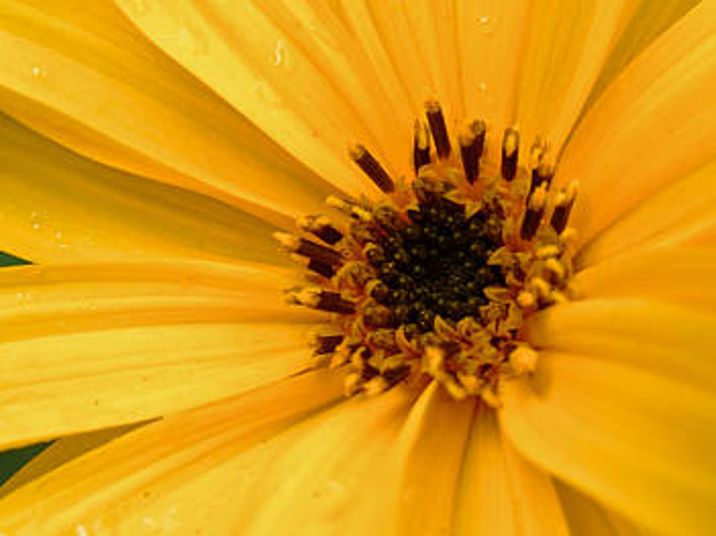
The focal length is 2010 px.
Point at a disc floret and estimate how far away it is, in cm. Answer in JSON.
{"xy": [439, 263], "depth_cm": 11.6}
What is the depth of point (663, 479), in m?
0.090
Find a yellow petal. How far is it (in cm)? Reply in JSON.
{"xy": [11, 174], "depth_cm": 11.7}
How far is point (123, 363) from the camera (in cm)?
10.9
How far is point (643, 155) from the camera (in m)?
0.107
